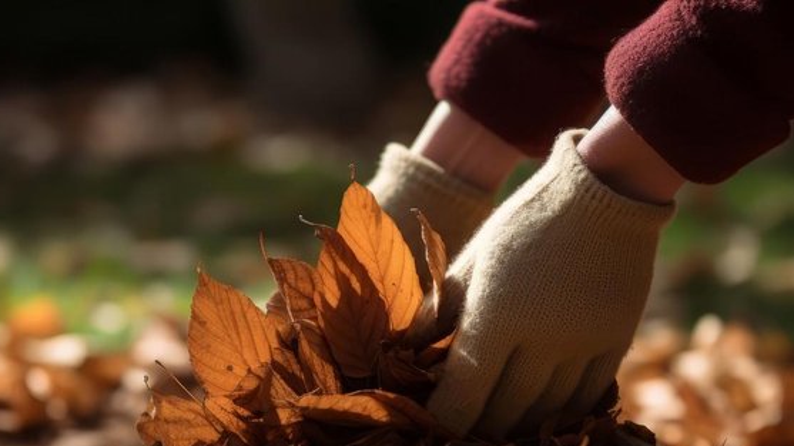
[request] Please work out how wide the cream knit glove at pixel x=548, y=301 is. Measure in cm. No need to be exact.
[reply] 10 centimetres
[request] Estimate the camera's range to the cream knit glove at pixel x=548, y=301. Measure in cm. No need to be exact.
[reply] 105 centimetres
